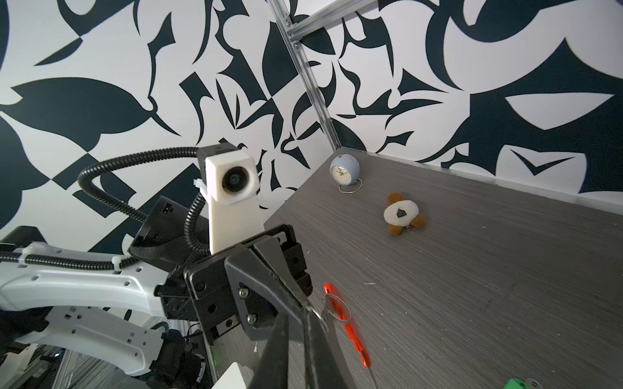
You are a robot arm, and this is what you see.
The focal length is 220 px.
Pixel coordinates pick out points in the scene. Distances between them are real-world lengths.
**How much is the distance from the spot at pixel (366, 138) to the spot at pixel (103, 375)?**
approx. 1109 mm

**How much is the distance from the spot at pixel (136, 15) to the spot at pixel (368, 198)?**
approx. 722 mm

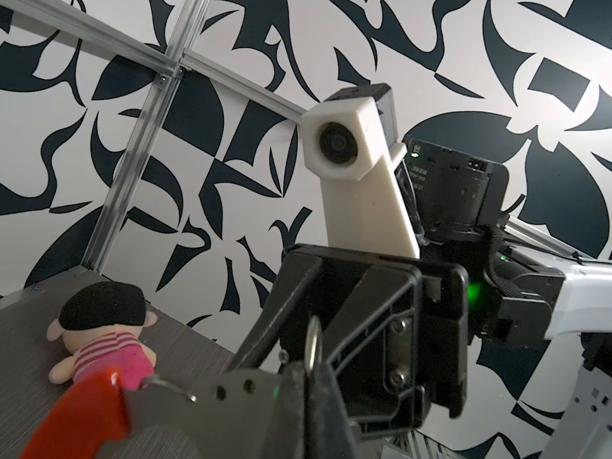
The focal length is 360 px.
**How much is the distance from the spot at pixel (229, 176) to the spot at pixel (556, 202)?**
approx. 642 mm

**How much is the distance from the spot at pixel (119, 334) to the spot at pixel (291, 82)?**
approx. 501 mm

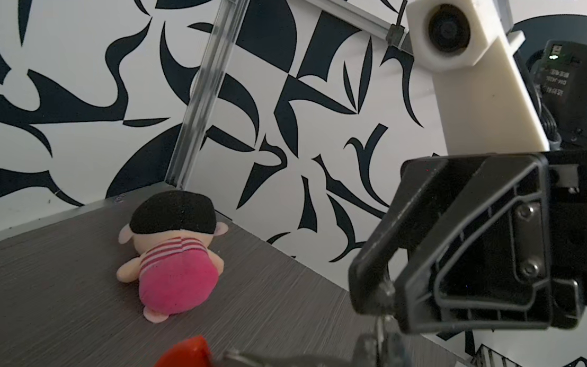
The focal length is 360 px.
**How much is the distance from the spot at pixel (219, 8) to the spot at pixel (384, 128)?**
approx. 392 mm

**How much is the distance from the spot at pixel (361, 108) to the spot at pixel (252, 232)?**
approx. 356 mm

